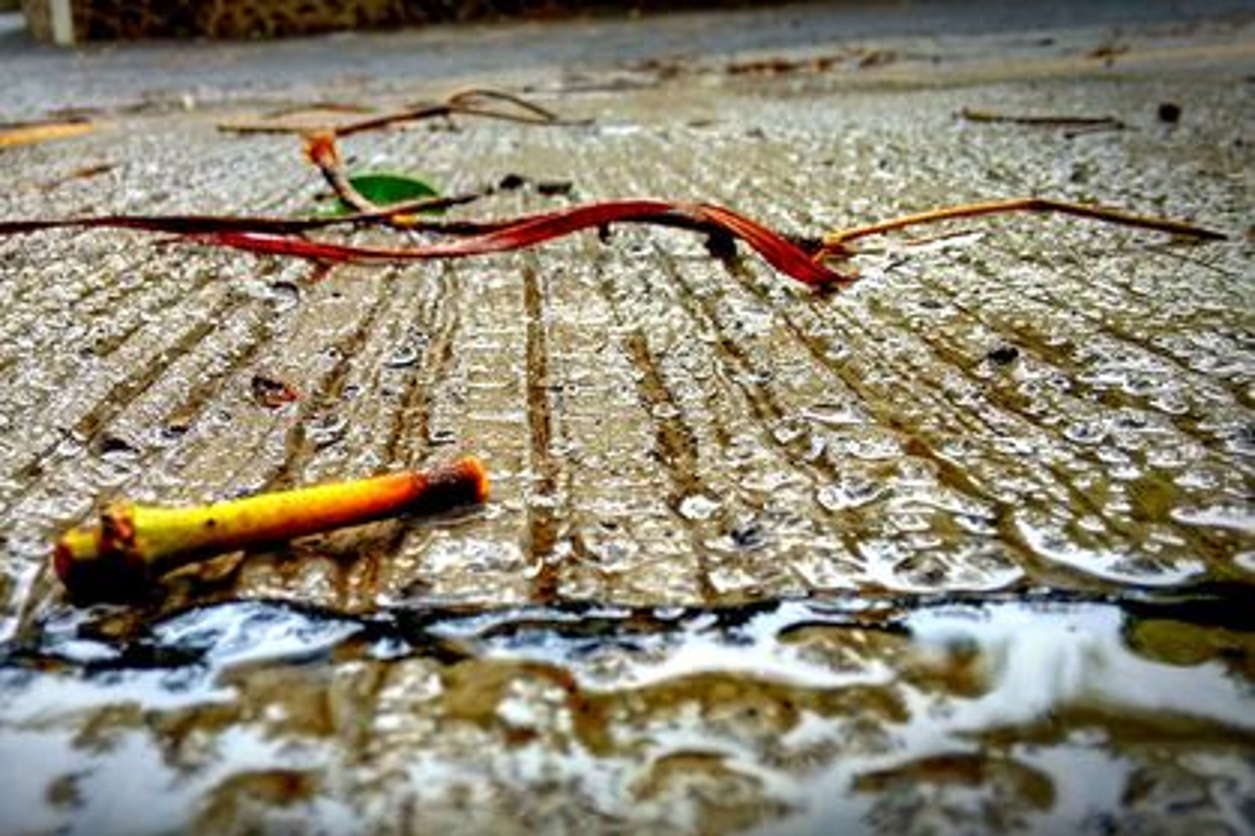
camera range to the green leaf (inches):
21.0
